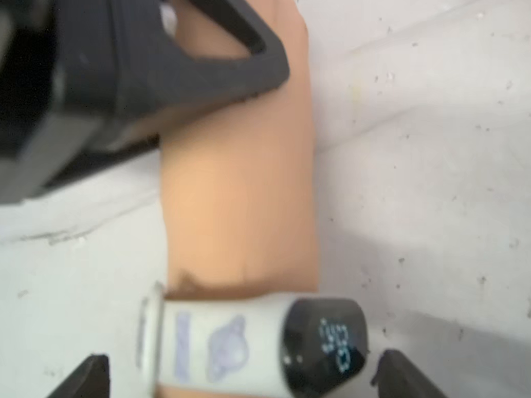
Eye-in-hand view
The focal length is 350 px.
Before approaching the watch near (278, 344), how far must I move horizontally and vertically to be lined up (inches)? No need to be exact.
0 inches right and 1 inch up

